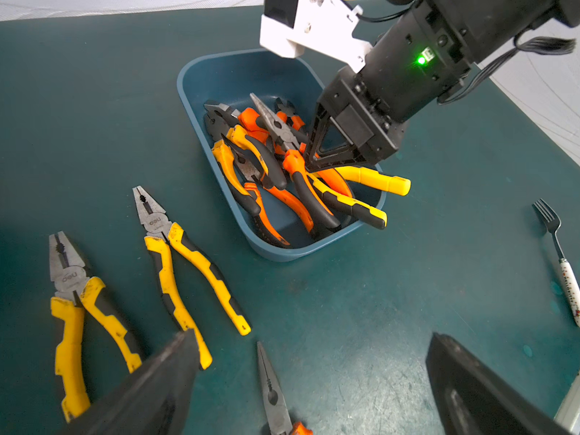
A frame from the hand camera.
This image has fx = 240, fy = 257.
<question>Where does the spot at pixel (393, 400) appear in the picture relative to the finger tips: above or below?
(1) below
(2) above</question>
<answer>(1)</answer>
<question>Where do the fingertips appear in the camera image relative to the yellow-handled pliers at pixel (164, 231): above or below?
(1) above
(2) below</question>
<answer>(2)</answer>
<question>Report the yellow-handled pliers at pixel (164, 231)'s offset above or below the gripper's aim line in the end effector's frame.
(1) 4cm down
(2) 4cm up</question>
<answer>(1)</answer>
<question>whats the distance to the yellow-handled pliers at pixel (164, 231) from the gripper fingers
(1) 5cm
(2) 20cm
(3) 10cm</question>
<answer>(2)</answer>
